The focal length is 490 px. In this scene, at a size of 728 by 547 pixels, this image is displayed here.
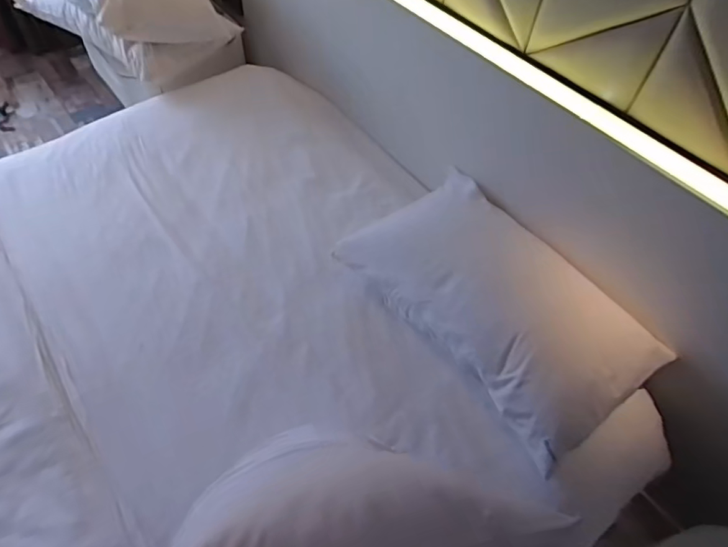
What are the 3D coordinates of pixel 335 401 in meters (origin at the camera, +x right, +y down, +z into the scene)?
(-0.065, 0.296, 1.130)

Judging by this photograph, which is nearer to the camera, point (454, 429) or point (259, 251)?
point (454, 429)

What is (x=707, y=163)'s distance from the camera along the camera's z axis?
97.8 centimetres

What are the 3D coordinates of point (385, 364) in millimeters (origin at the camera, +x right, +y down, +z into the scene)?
(51, 218, 1174)

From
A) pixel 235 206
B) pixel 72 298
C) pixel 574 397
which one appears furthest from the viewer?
pixel 235 206

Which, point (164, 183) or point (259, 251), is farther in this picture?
point (164, 183)

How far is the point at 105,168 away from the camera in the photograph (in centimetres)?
156.8

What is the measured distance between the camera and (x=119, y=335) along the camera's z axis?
1214mm

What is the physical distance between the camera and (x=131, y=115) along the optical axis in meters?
1.810

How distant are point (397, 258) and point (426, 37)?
659 mm

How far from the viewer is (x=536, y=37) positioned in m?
1.225

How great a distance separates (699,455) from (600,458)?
231 millimetres

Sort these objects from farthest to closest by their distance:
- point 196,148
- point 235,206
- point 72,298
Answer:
point 196,148, point 235,206, point 72,298

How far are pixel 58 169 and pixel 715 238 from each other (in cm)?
177.2

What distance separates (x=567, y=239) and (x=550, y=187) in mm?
149

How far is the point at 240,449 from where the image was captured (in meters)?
1.077

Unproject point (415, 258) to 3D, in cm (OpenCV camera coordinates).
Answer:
(13.0, -3.7, 123.9)

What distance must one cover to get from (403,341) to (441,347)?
0.305ft

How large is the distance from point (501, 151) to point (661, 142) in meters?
0.382

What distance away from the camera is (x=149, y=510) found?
38.90 inches

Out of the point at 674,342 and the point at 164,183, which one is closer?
the point at 674,342

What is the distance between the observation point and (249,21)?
2126 millimetres

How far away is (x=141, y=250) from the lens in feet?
4.508
